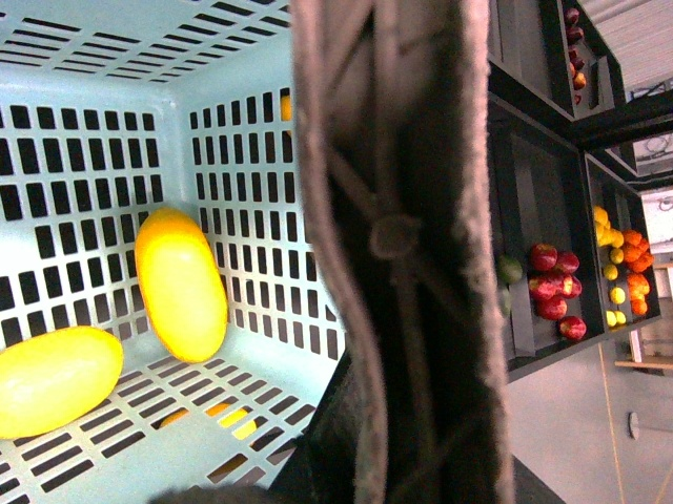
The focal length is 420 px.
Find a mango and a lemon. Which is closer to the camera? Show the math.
Mango: pixel (180, 284), depth ≈ 28.0 cm
Lemon: pixel (53, 379), depth ≈ 23.7 cm
Depths: 23.7 < 28.0
Closer to the camera: lemon
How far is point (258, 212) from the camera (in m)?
0.291
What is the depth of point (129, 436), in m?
0.244
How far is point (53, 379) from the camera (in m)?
0.237
